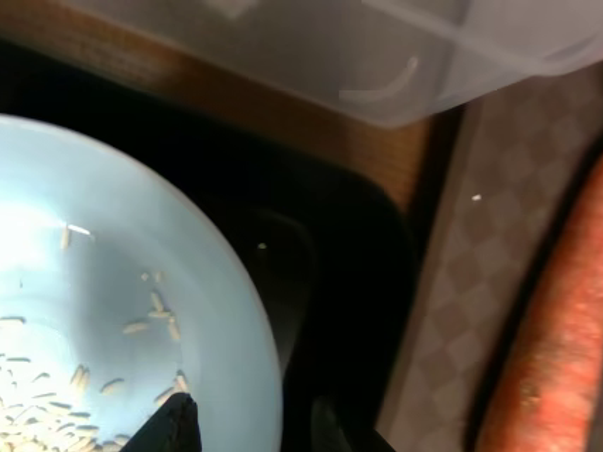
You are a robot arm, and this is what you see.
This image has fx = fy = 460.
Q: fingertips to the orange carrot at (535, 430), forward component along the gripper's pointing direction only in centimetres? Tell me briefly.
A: The orange carrot is 3.2 centimeters ahead.
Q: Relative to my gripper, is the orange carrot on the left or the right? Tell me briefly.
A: Right, that's it.
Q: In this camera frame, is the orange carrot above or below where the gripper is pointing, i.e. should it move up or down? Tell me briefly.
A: It's down.
